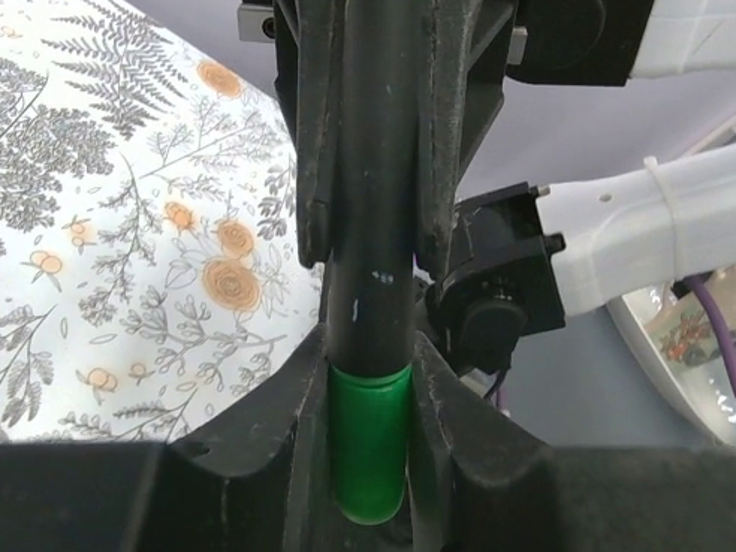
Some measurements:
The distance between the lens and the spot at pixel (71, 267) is 30 centimeters.
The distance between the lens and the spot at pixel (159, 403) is 29 centimeters.
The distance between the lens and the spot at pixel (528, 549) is 5 centimeters.
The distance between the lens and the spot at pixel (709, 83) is 56 centimeters.
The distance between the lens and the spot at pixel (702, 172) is 31 centimeters.
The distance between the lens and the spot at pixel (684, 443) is 66 centimeters.
